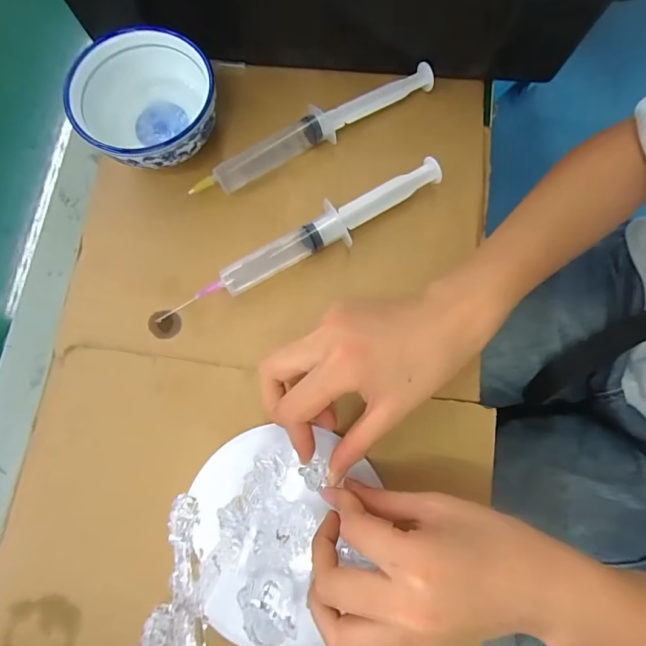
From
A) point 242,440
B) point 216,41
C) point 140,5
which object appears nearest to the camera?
point 242,440

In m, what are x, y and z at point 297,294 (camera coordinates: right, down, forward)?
(-0.018, -0.020, 0.289)

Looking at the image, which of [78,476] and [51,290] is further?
[51,290]

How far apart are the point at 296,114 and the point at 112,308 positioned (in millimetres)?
227

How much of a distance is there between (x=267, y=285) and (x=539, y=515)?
303 millimetres

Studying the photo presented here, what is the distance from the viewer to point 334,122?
310mm

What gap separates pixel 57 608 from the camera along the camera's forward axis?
25.0 cm

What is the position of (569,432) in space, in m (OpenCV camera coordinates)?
(0.240, 0.106, 0.395)

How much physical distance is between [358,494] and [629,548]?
0.917 feet

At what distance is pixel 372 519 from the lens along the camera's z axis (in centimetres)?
20.6

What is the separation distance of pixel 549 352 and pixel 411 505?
250 mm

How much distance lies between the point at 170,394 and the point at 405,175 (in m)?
0.23

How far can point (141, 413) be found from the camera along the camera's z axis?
27.9cm

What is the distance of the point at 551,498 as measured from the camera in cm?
34.9

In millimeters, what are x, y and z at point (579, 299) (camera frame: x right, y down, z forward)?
(242, -22, 384)

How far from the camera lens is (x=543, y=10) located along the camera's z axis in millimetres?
262

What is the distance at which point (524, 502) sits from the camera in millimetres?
353

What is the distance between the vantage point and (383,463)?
26.8 cm

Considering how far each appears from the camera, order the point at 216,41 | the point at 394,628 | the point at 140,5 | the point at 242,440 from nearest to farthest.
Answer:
the point at 394,628 < the point at 242,440 < the point at 140,5 < the point at 216,41

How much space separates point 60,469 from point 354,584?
20.7 cm

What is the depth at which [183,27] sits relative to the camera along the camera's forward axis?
0.31m

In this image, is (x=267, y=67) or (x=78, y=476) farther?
(x=267, y=67)

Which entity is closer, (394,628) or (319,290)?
(394,628)
